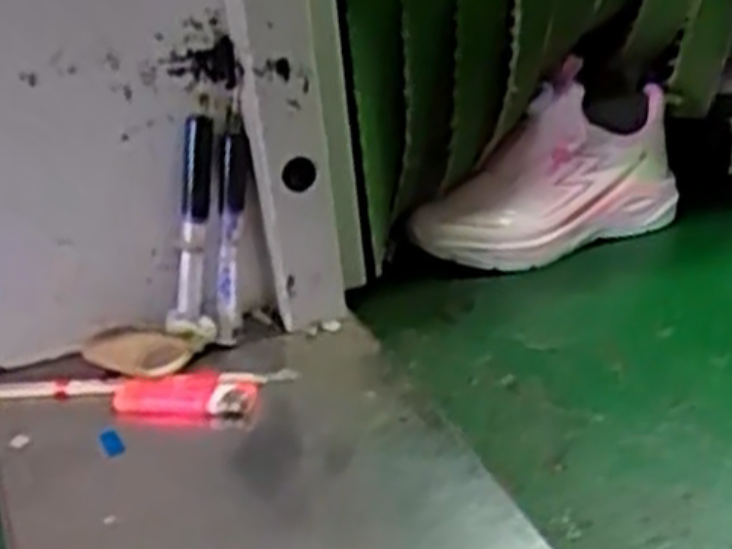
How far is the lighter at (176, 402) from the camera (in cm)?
69.5
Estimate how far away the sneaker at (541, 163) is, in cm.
88.7
